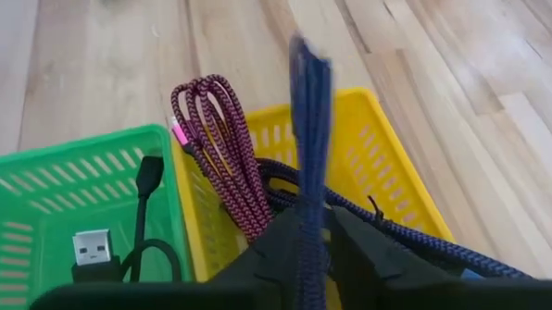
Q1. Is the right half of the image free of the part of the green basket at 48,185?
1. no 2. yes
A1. 2

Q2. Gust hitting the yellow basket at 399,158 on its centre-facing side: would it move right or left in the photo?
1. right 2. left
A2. 1

